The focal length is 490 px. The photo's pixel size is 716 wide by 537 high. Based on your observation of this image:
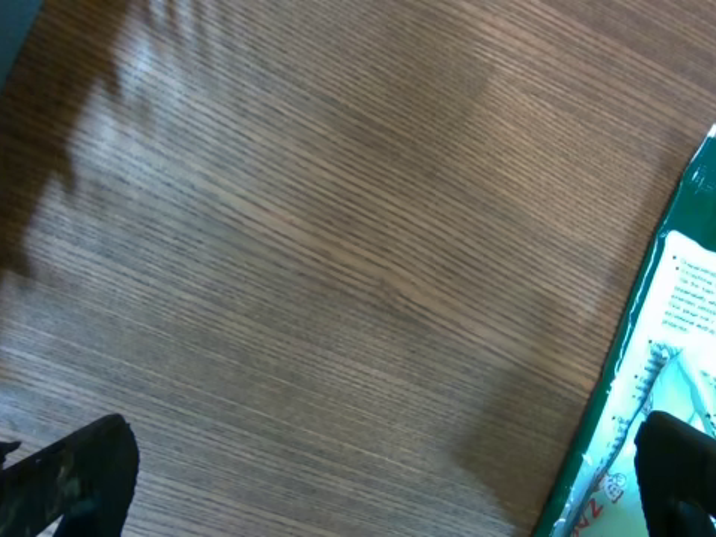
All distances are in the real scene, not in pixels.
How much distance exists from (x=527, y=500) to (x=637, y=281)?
0.103 m

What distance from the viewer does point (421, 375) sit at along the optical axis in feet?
0.632

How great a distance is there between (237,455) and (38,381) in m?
0.077

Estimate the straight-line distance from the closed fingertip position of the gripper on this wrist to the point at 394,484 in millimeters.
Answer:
113

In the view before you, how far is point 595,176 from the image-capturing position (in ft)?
0.639

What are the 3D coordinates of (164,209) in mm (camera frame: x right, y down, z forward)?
(-70, -22, 182)

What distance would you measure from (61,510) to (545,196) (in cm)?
18.2

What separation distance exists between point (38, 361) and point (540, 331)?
7.55 inches

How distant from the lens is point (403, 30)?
18.6cm

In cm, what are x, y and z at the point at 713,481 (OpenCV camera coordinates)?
(4.9, 2.9, 6.3)

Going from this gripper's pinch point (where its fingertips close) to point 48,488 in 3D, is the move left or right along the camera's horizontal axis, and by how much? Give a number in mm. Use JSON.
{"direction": "left", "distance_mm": 50}

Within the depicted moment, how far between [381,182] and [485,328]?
72 millimetres

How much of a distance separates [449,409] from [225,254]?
107 millimetres

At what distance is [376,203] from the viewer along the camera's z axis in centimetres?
18.8

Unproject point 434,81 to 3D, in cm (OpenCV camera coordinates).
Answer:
(3.0, -7.3, 18.8)

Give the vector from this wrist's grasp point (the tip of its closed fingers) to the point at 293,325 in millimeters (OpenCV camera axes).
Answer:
(-30, -12, 93)

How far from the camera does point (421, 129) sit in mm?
188

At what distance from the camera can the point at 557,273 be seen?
19.5cm

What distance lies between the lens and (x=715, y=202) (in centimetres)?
19.2

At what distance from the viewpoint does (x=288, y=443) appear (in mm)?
190

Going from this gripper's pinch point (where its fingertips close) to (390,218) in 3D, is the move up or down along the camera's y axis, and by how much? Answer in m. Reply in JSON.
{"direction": "up", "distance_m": 0.053}

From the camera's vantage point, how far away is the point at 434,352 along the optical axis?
19.3cm
